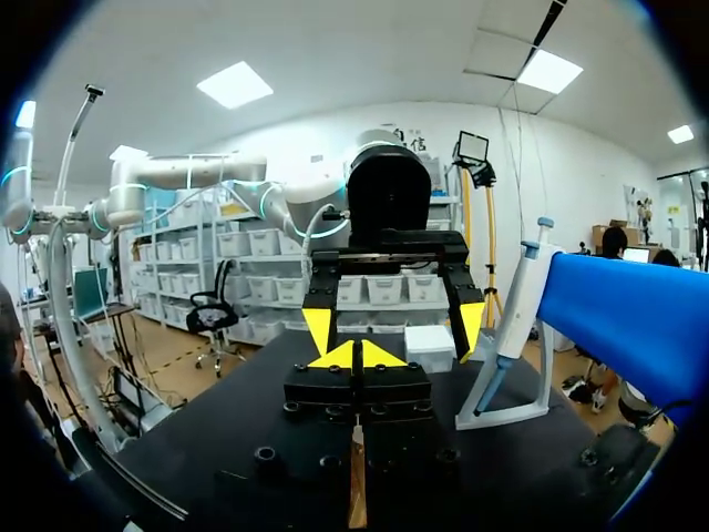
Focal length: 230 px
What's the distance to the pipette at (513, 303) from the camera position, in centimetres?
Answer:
Approximately 18.9 cm.
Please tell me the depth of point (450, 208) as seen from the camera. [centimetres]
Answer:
Looks like 209.3 cm.
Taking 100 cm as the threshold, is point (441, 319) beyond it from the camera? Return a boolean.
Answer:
true
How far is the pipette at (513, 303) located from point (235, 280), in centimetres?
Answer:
I get 228.6 cm.
